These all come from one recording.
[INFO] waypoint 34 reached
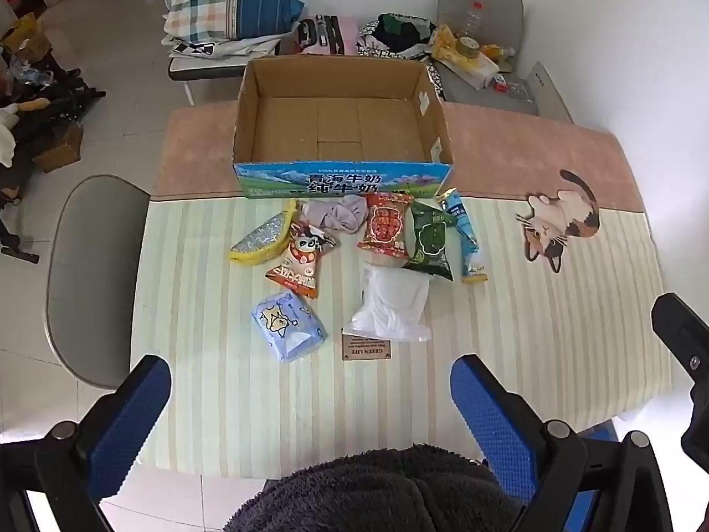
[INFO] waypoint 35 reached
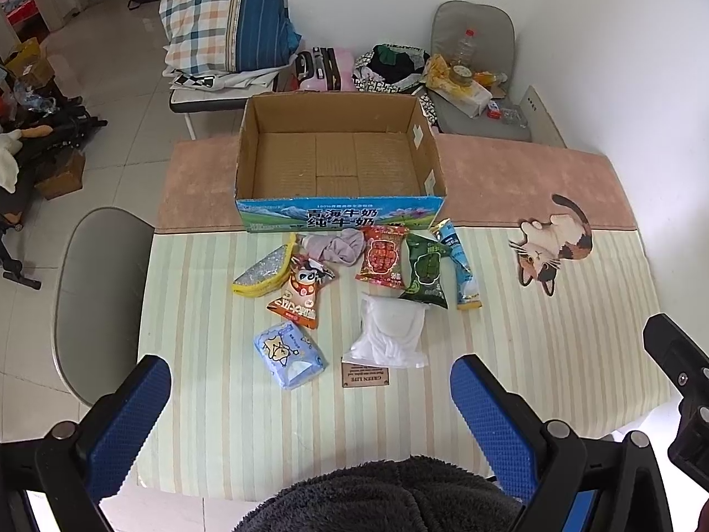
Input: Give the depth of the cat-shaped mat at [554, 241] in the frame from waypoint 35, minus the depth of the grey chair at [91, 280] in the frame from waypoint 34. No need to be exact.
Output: 5 inches
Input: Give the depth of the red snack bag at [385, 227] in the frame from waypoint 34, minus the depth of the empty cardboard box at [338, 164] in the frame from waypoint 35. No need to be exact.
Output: -5 inches
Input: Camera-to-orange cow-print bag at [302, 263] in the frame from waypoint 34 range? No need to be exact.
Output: 20 inches
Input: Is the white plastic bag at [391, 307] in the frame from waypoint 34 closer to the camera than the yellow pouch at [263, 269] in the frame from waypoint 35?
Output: yes
